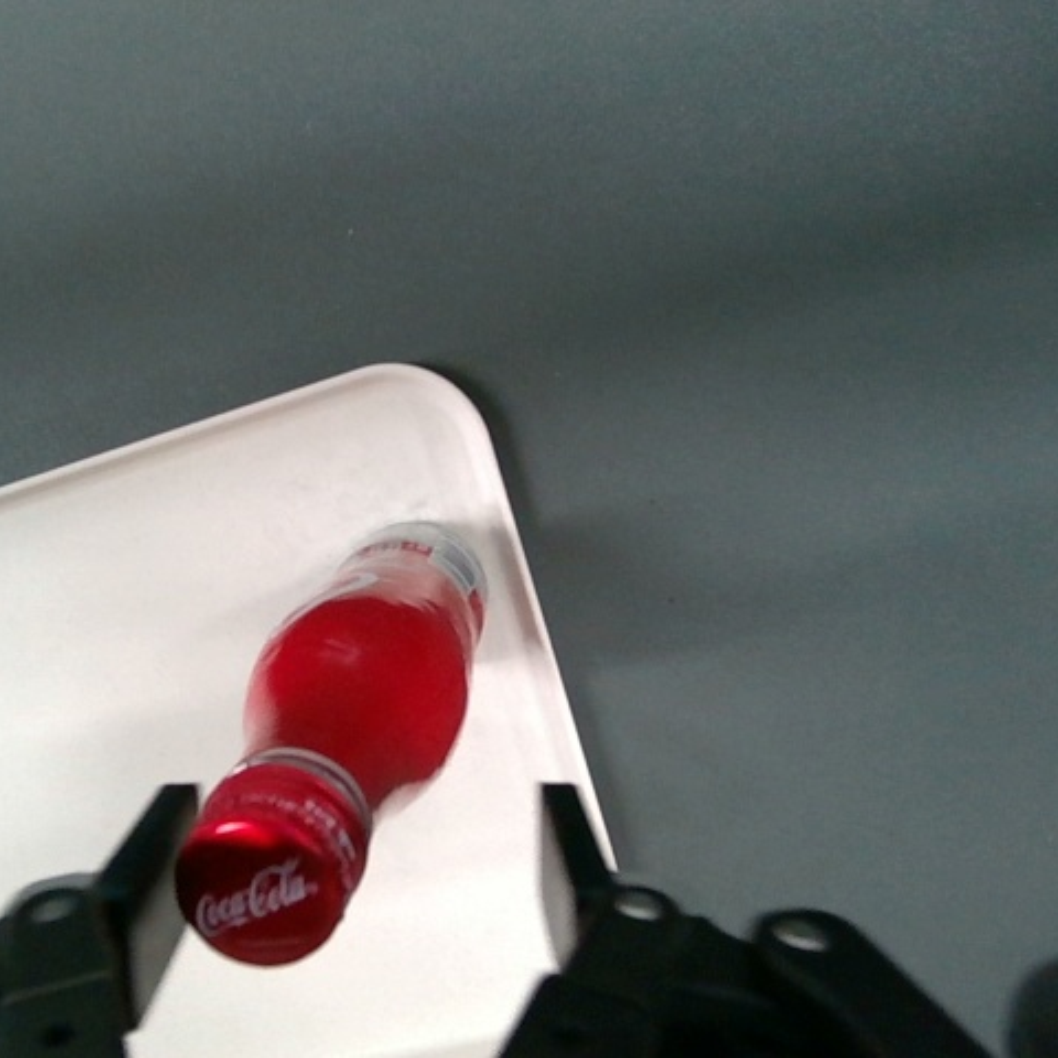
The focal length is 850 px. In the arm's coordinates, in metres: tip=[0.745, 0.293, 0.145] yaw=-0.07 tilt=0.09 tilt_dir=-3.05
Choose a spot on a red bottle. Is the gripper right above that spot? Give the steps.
Red bottle: at (360, 684)
Spot straight below the gripper: (358, 821)
Gap right in the picture ≈ -0.002 m
Gap up in the picture ≈ 0.019 m
Picture right, in the arm's axes = (cos(yaw), sin(yaw)) = (cos(-0.07), sin(-0.07)) = (0.998, -0.070)
Picture up, in the arm's axes = (-sin(yaw), cos(yaw)) = (0.070, 0.998)
Move = gap right × picture right + gap up × picture up = -0.002 × (0.998, -0.070) + 0.019 × (0.070, 0.998) = (-0.001, 0.019) m
Goal = tip + move = (0.745, 0.293) + (-0.001, 0.019) = (0.744, 0.312) m
Distance to move = √((-0.001)² + 0.019²) = 0.019 m
Lined up (within 0.02 m)? 0.019 < 0.02, so yes
